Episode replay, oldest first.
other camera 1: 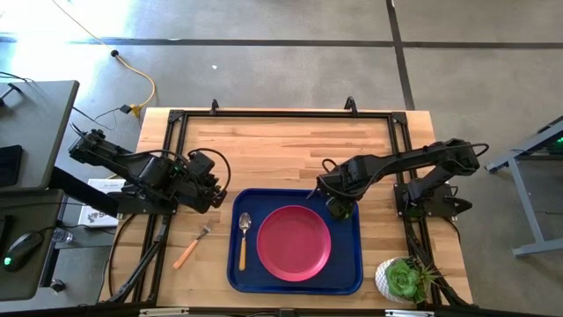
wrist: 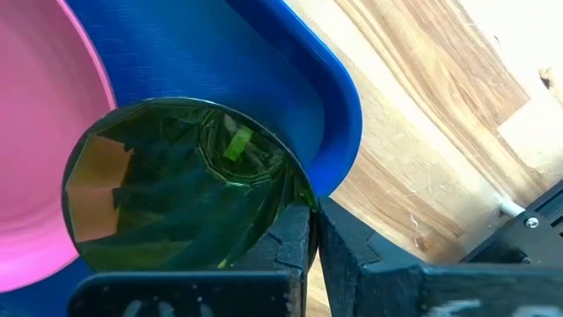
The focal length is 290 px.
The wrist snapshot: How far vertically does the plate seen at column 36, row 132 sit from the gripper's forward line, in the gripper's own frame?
Looks like 0.6 cm up.
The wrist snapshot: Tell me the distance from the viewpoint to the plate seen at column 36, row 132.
The camera is 18.8 cm from the plate seen at column 36, row 132.
